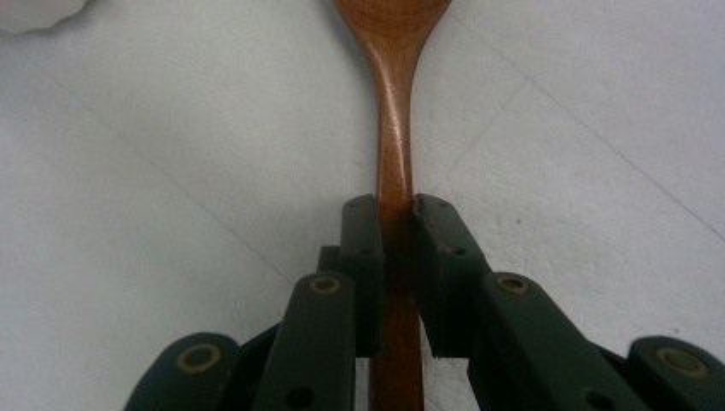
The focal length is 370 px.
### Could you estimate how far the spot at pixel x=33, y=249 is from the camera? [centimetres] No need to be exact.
roughly 11 centimetres

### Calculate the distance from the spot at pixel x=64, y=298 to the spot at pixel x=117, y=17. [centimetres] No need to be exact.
roughly 9 centimetres

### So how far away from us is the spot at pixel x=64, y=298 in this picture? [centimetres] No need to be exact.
roughly 11 centimetres

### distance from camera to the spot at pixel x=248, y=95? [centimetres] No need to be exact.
roughly 11 centimetres

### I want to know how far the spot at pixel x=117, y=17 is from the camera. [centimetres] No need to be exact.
roughly 11 centimetres

